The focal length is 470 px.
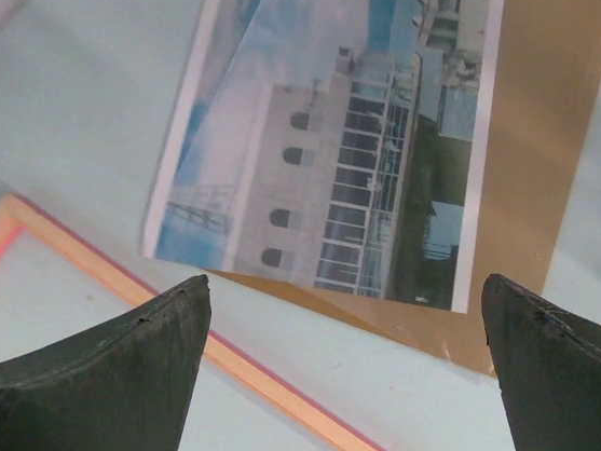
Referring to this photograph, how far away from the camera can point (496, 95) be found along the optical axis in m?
0.438

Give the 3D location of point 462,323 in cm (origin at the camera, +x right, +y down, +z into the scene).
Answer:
(14.5, 8.7, 40.2)

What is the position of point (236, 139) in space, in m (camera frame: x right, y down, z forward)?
(-0.058, -0.081, 0.447)

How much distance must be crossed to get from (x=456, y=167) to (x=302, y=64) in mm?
181

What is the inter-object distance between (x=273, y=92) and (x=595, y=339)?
1.332ft

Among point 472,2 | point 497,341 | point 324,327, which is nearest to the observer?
point 497,341

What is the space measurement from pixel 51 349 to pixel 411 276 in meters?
0.353

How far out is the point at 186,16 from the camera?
47.8 cm

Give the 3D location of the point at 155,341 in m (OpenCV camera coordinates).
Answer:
(-0.033, 0.027, 0.111)

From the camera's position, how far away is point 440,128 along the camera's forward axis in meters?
0.435

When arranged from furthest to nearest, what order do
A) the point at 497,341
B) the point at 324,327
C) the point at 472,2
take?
the point at 472,2, the point at 324,327, the point at 497,341

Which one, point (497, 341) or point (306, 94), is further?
point (306, 94)

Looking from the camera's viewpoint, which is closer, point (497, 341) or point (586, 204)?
point (497, 341)

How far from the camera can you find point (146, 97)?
0.464 m

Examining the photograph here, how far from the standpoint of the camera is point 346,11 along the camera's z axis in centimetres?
46.4

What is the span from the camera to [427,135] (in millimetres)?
435

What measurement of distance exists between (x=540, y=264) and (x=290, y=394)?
25.3 centimetres

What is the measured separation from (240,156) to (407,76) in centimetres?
18.0

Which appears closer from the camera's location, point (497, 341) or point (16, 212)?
point (497, 341)

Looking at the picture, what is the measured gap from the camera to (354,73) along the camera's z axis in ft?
1.479

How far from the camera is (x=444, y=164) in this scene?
42.9cm

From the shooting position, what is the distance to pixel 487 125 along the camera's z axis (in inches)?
17.04

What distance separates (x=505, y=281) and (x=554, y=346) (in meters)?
0.039
